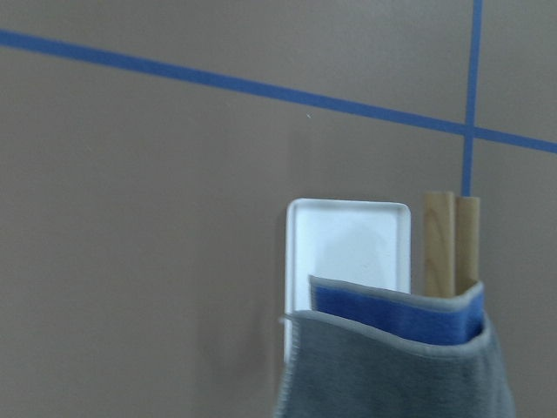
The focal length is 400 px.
Q: What depth does the camera see point [47, 117] at? [mm]
A: 261
Q: What depth does the camera see point [495, 211] at? [mm]
A: 377
Q: What depth does the camera see point [22, 132] at? [mm]
A: 256
